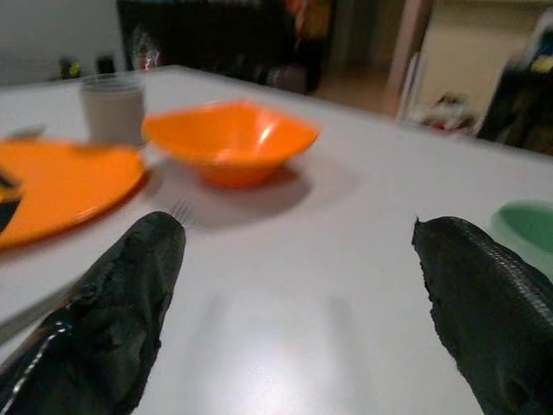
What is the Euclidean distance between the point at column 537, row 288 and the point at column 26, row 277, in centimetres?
32.4 cm

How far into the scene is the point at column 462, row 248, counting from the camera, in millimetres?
79 mm

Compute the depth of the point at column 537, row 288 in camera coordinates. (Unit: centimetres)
6.3 cm

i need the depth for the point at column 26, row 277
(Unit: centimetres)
27.2 cm

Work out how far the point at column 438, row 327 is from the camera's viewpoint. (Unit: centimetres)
9.0 cm

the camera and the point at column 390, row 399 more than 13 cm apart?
yes

